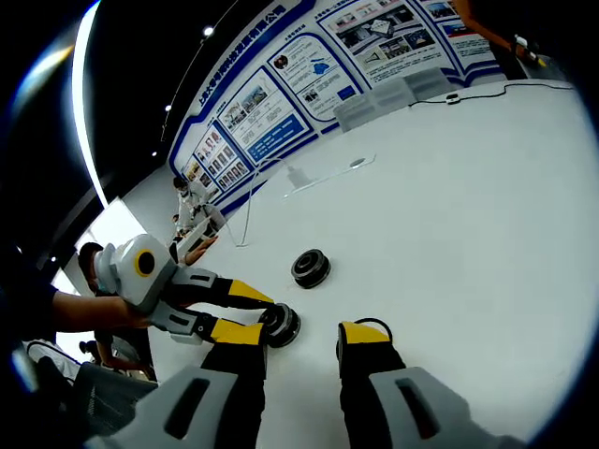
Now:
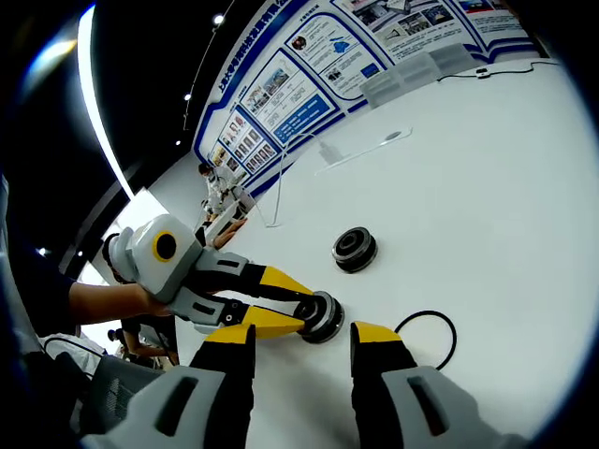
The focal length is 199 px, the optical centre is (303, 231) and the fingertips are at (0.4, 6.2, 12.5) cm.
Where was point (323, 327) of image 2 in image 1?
[281, 333]
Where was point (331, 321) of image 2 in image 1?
[288, 328]
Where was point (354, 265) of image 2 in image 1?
[309, 281]
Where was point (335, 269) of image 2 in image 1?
[293, 285]
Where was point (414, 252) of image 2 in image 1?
[361, 270]
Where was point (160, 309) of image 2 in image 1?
[140, 320]
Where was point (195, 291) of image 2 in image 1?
[170, 304]
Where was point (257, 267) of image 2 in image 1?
[226, 281]
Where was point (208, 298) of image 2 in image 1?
[182, 311]
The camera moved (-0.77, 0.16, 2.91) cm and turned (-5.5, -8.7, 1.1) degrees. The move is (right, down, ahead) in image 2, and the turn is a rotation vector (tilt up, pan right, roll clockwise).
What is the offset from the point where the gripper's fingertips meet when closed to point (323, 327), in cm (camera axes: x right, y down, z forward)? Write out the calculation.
In image 1: (281, 333)
Lens distortion: too large to triangulate
Depth ≈ 13.3 cm
Right of the camera ≈ 1.5 cm
Down from the camera ≈ 7.0 cm
From the fingertips = (right, down, depth) - fingertips = (1.5, 7.0, 13.3) - (0.4, 6.2, 12.5) = (1.1, 0.8, 0.8) cm
Between the fingers? maybe
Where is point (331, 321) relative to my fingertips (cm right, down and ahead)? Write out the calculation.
In image 1: (288, 328)
Lens distortion: too large to triangulate
Depth ≈ 13.7 cm
Right of the camera ≈ 2.1 cm
Down from the camera ≈ 6.8 cm
From the fingertips = (right, down, depth) - fingertips = (2.1, 6.8, 13.7) - (0.4, 6.2, 12.5) = (1.7, 0.6, 1.2) cm
Between the fingers? maybe
